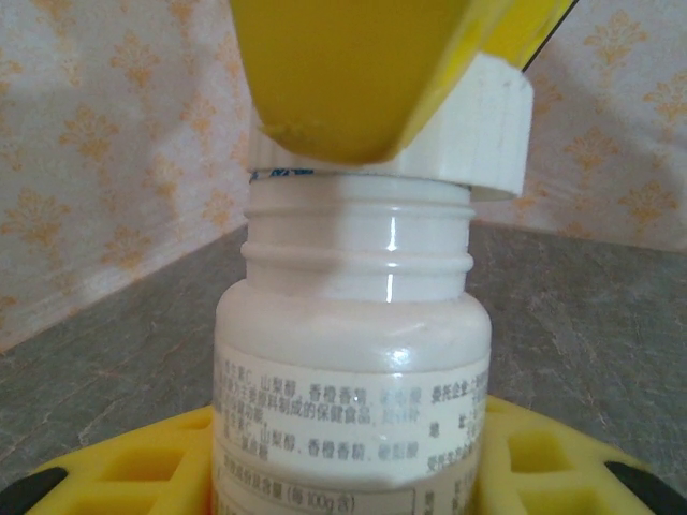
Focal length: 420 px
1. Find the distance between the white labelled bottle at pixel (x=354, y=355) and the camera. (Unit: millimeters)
50
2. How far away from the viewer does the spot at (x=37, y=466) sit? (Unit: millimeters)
257
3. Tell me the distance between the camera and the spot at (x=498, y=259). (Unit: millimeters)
477
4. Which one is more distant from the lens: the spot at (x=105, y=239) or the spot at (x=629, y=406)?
spot at (x=105, y=239)
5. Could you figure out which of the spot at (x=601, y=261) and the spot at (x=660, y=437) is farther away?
spot at (x=601, y=261)
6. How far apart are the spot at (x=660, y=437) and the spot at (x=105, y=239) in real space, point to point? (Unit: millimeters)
494
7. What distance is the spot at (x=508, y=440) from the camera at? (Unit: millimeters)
67
